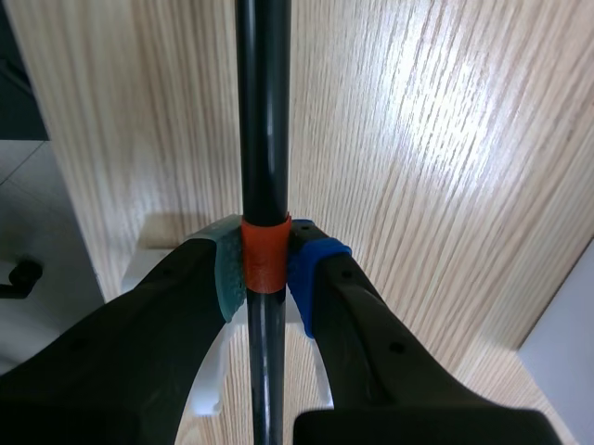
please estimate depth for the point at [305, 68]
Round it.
12 centimeters
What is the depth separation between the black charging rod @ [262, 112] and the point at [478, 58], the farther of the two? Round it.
4 centimeters
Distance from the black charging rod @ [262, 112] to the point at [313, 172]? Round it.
6 centimeters
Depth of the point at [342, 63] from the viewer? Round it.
12 centimeters
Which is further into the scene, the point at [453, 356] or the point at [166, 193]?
the point at [453, 356]
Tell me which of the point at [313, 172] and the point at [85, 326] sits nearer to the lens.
the point at [85, 326]
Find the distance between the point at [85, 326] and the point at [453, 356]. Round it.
22 centimeters
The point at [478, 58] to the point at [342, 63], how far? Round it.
5 centimeters
